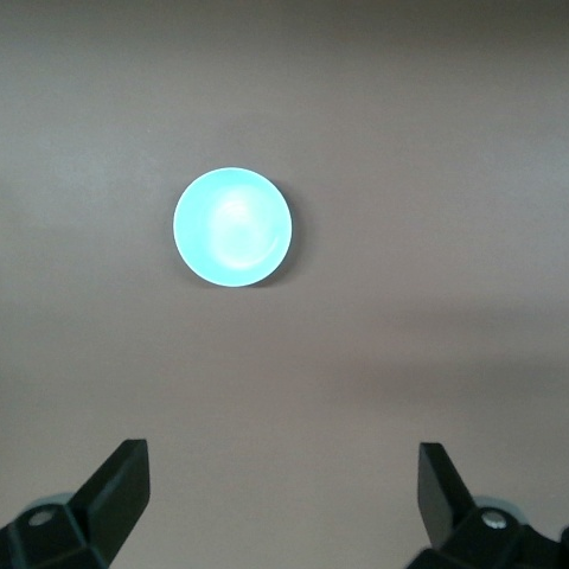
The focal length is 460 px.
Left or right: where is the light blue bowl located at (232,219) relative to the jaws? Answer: Left
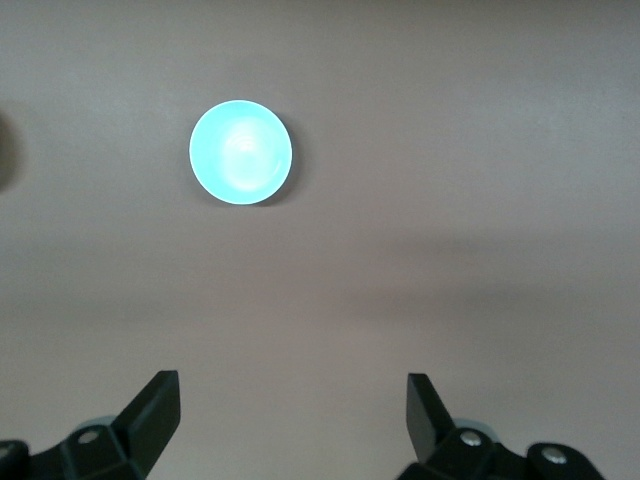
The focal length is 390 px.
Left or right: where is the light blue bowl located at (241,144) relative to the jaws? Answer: Left
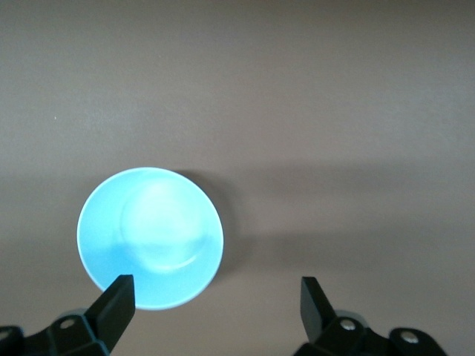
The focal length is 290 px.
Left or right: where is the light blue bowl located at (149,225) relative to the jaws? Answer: Left
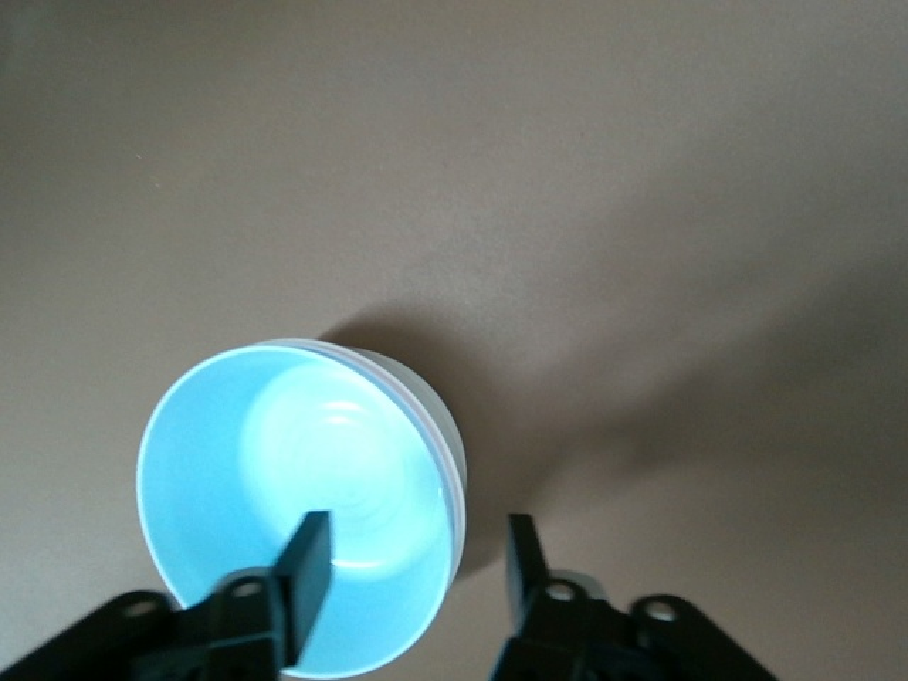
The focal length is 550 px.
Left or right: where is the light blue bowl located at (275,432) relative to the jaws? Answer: Left
